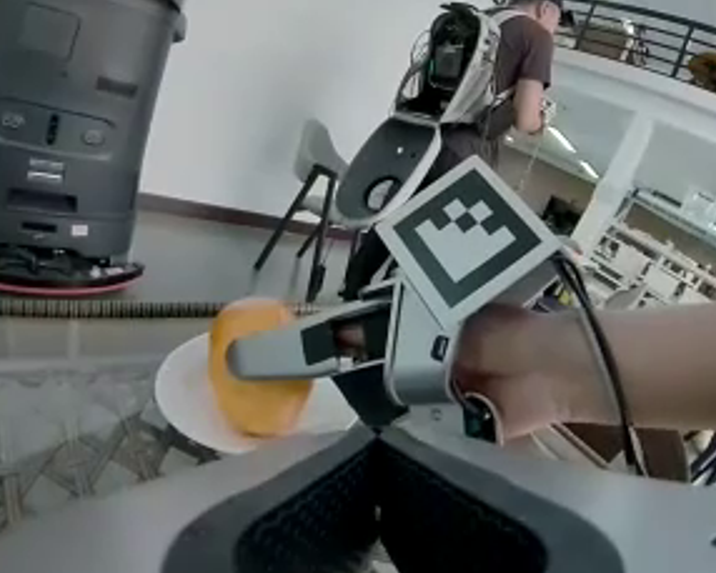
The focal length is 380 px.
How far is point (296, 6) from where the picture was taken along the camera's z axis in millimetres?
1608

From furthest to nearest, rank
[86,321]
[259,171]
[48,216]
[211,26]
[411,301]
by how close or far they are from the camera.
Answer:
[259,171], [211,26], [48,216], [86,321], [411,301]

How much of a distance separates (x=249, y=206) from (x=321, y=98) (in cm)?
76.3

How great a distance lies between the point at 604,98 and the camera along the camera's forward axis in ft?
10.818

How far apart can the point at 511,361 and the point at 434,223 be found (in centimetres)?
7.6

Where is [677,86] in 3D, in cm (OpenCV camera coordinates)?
(314.2, -190.1, 270.1)

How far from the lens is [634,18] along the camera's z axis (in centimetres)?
325.1

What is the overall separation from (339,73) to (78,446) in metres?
2.220

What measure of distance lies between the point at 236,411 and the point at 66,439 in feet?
0.352

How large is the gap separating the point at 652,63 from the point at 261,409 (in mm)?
5186

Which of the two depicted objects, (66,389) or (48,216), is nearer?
(66,389)

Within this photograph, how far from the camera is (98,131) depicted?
880 mm

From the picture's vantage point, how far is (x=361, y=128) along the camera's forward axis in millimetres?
2287

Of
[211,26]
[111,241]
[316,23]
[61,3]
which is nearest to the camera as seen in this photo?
[61,3]

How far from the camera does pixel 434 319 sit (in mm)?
167

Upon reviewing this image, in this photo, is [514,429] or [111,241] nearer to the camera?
[514,429]

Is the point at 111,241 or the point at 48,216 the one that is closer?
the point at 48,216

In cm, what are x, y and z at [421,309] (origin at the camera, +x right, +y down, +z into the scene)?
(2.9, 1.1, 17.2)

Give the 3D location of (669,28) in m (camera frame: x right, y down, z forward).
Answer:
(3.603, -2.893, 2.969)

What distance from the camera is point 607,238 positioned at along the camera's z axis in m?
3.561

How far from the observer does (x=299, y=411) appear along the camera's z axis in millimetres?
237

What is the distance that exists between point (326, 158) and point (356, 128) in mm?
665

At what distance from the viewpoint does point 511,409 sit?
0.177 metres
